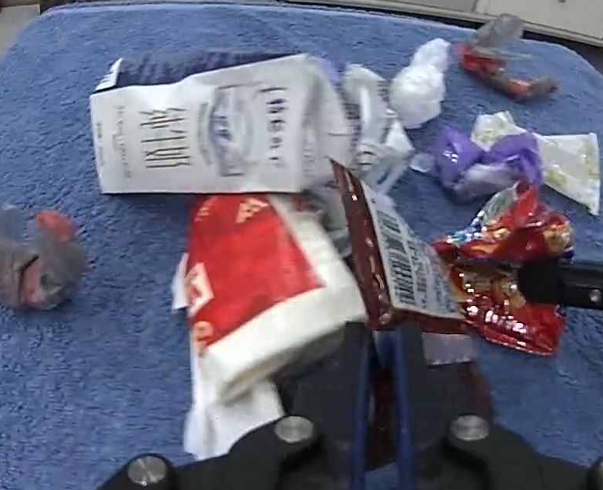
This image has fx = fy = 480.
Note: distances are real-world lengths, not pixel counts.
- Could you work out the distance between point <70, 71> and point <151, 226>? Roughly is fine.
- 0.18m
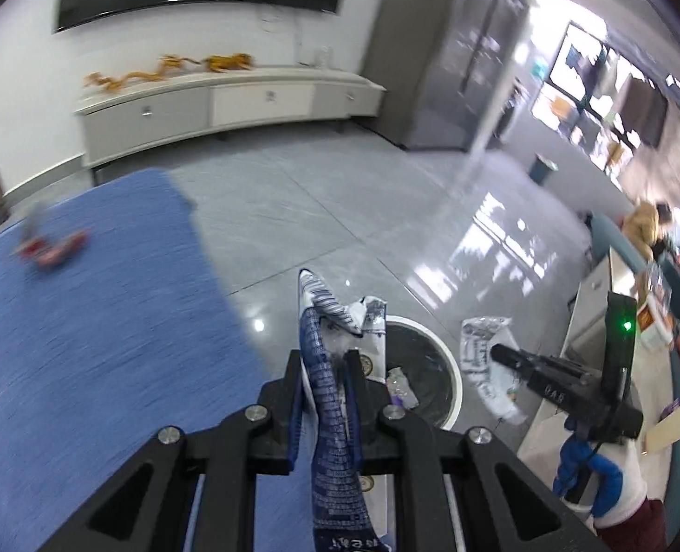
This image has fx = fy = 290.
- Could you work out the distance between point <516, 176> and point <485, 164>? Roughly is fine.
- 0.53m
